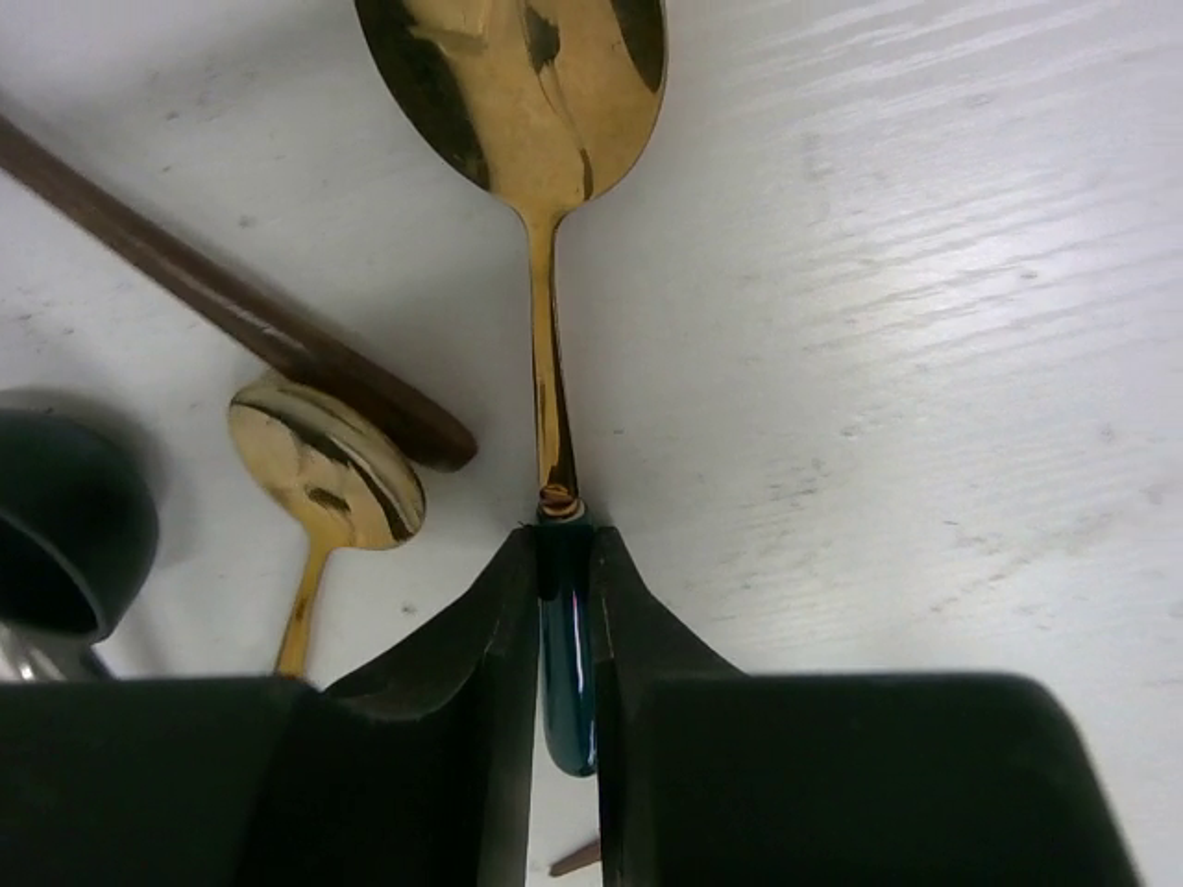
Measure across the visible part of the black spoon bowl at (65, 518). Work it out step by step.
Actual span ≈ 4.3 cm
Opposite edges: (79, 422), (79, 638)
Apparent span = 638 − 422 = 216 px
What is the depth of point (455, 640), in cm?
8.8
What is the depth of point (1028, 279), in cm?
11.3
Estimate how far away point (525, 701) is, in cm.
10.9
